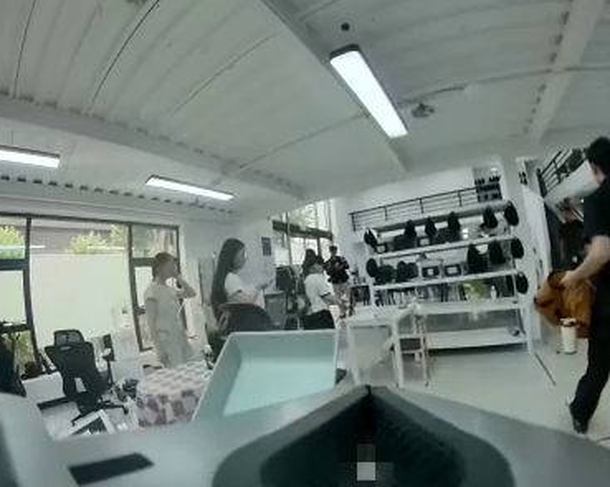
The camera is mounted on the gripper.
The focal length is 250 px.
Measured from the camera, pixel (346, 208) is 5.8 m away.
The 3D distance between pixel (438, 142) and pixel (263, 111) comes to 2.4 m.
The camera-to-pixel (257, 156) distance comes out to 3.4 m.
